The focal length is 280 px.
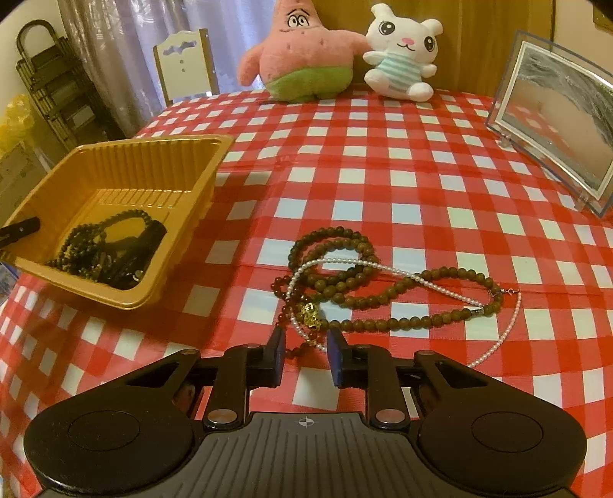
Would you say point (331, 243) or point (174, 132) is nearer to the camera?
point (331, 243)

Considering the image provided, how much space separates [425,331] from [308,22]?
504 millimetres

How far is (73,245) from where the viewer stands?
0.758 feet

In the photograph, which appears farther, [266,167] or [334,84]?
[334,84]

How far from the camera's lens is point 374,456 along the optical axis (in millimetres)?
45

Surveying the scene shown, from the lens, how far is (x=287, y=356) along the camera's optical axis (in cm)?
18.5

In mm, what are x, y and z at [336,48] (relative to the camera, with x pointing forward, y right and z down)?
(372, 51, -355)

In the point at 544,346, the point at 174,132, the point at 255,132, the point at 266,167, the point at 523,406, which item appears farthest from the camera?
the point at 174,132

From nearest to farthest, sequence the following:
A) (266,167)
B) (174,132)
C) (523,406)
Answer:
1. (523,406)
2. (266,167)
3. (174,132)

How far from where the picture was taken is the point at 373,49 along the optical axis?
376mm

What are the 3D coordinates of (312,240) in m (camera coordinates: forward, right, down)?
(0.245, 0.006, -0.021)

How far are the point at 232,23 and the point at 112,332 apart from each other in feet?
4.986

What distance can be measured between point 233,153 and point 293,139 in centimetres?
8.6

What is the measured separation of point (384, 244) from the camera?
0.234 meters

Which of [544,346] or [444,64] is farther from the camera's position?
[444,64]

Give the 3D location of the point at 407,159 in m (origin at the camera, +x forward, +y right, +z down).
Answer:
(0.306, 0.119, -0.123)

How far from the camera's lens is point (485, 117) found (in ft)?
1.198

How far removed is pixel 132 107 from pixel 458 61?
2.030 meters

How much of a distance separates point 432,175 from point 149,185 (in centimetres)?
34.6

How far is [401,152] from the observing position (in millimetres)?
316

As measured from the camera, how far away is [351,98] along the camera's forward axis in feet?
1.441

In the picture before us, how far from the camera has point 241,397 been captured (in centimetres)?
6.3

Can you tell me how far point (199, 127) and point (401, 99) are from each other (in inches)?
14.20
